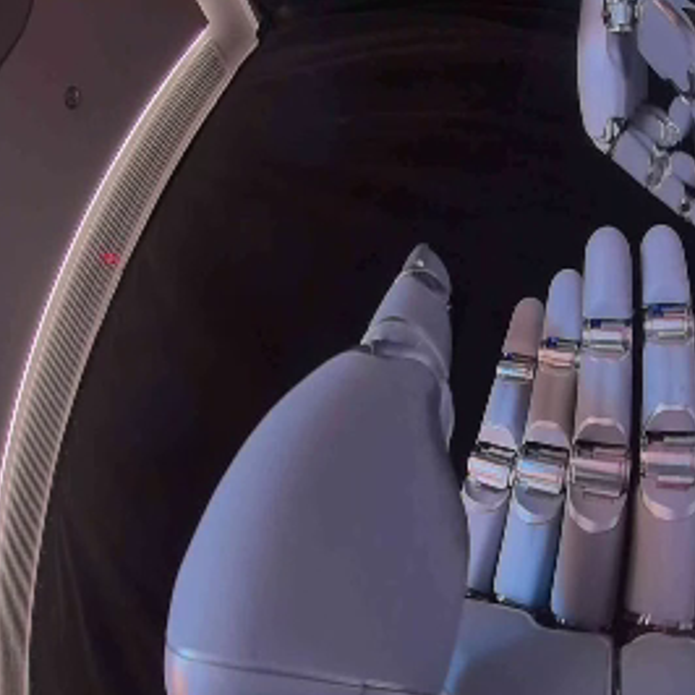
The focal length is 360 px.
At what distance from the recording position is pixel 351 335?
2.196ft

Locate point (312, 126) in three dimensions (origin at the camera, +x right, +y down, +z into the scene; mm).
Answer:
(-118, -509, 971)

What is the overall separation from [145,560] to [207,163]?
0.998 m

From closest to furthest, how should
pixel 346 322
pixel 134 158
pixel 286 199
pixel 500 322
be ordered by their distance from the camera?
1. pixel 500 322
2. pixel 346 322
3. pixel 286 199
4. pixel 134 158

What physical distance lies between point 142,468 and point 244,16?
61.24 inches

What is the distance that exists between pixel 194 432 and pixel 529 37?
120.0 cm

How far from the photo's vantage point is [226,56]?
4.480 ft

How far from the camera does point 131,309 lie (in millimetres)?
1053

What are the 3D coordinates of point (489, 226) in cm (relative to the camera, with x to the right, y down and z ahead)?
(26.2, -19.0, 62.2)

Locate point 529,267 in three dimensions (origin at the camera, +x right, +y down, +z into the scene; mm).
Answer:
(312, -118, 560)

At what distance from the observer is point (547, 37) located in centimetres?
76.8

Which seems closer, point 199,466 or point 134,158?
point 199,466

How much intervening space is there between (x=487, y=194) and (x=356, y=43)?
2.562 ft

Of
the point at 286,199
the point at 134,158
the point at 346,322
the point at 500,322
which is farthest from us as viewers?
the point at 134,158

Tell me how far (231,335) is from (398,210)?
0.431 m

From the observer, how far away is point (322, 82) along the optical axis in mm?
1052

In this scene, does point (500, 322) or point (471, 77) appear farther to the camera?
point (471, 77)

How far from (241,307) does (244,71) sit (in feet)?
3.440

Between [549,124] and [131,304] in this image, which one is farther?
[131,304]

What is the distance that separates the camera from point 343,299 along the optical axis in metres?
0.703

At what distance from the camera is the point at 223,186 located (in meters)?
1.054

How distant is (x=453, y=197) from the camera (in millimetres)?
678

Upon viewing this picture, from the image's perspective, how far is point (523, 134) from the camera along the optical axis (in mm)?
667
